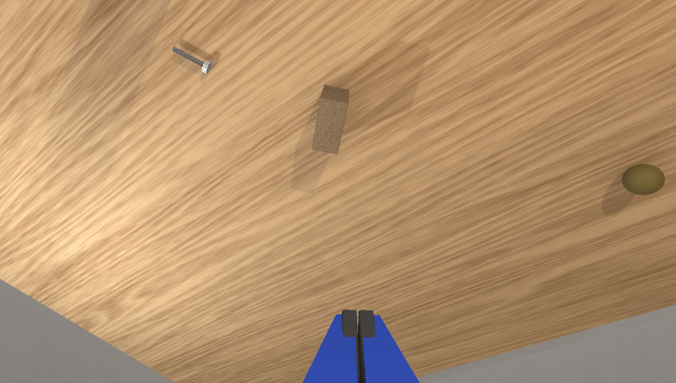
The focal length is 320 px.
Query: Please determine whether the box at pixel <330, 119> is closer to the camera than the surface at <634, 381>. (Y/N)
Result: Y.
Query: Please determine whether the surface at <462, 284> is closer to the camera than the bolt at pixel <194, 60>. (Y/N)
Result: N.
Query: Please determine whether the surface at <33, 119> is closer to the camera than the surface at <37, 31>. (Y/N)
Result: N.
